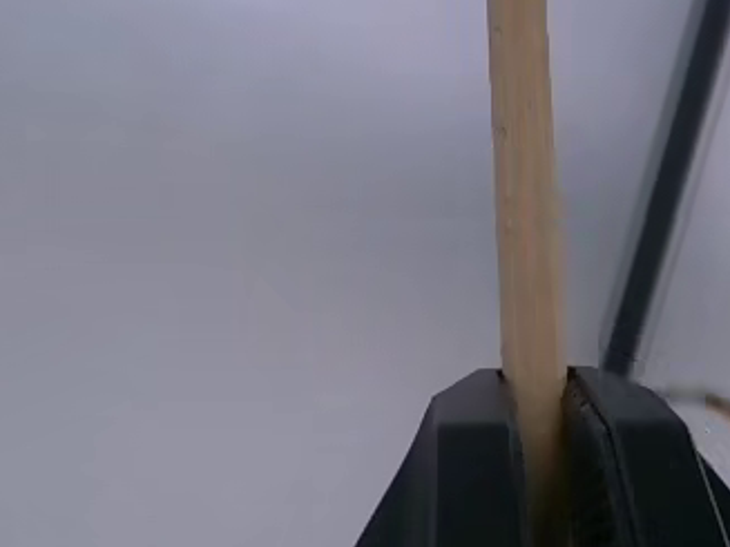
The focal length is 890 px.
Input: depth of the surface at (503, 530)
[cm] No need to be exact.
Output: 6 centimeters
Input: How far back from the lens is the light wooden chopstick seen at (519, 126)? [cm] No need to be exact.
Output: 10 centimeters
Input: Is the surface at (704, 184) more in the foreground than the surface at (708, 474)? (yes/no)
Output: No
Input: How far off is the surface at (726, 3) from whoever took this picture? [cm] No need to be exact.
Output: 70 centimeters
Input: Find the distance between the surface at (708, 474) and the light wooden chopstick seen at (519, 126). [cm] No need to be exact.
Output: 4 centimeters
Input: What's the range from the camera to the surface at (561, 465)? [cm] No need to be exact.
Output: 9 centimeters
